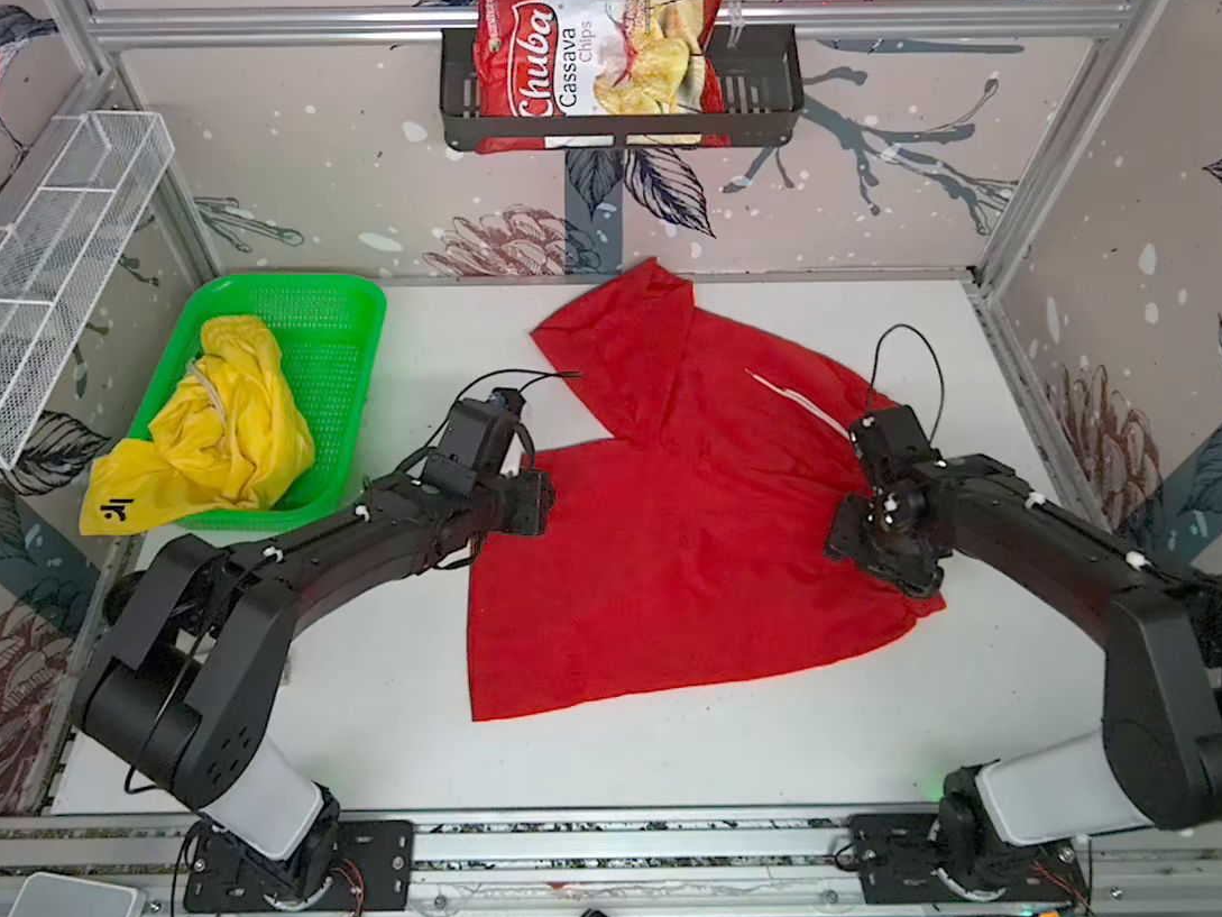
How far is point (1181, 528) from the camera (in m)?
0.901
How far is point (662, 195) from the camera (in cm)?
118.1
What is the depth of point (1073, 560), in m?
0.527
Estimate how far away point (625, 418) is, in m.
1.039
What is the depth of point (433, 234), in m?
1.223
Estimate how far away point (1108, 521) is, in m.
1.020
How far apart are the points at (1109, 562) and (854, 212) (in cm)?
77.6
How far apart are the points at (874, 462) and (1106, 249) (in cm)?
50.0
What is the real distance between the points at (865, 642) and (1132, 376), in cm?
45.7
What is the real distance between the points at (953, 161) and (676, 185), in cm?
37.9
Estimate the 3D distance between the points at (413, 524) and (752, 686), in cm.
43.6
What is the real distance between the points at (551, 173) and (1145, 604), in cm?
86.5
